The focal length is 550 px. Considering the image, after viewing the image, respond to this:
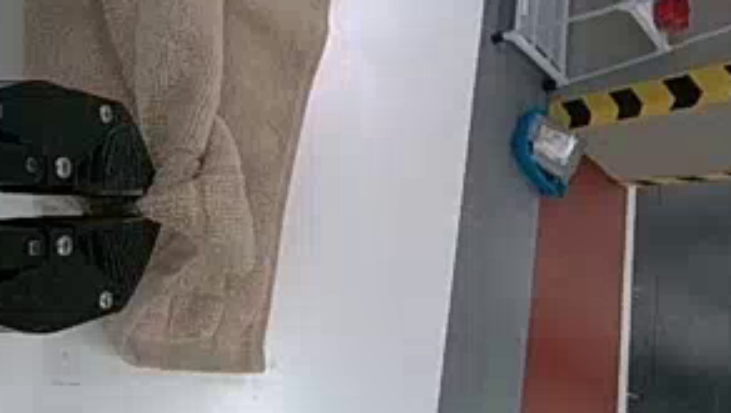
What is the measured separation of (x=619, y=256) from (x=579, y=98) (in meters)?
0.91

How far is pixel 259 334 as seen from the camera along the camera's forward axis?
0.31 metres

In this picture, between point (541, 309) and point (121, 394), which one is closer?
point (121, 394)

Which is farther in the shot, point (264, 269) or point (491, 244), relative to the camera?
point (491, 244)

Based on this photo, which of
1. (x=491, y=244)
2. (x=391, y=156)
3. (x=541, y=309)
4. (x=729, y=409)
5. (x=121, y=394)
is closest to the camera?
(x=121, y=394)

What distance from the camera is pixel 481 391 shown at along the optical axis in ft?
5.96

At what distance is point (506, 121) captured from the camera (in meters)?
2.04

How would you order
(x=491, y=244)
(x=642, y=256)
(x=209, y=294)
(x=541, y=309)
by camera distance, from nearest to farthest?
(x=209, y=294)
(x=491, y=244)
(x=541, y=309)
(x=642, y=256)

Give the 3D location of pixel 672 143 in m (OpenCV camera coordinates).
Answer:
(1.233, -0.253, 2.235)

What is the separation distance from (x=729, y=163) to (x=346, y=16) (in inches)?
96.52

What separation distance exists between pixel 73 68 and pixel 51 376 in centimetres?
14.1

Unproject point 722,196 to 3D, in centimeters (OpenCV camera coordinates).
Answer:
(262.3, -7.5, 409.8)

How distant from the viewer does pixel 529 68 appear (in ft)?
7.20

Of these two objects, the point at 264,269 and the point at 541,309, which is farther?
the point at 541,309

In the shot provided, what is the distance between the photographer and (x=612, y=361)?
2.52 meters

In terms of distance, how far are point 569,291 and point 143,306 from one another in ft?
7.43

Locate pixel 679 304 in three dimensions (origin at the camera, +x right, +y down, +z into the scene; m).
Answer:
(1.837, 0.572, 3.255)

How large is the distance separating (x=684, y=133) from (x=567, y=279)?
71.9cm

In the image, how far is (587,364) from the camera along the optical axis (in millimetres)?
2352

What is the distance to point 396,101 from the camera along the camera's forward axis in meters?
0.41

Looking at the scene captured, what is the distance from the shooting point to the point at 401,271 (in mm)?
404

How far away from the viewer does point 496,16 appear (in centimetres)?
204.9

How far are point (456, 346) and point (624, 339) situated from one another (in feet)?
4.29
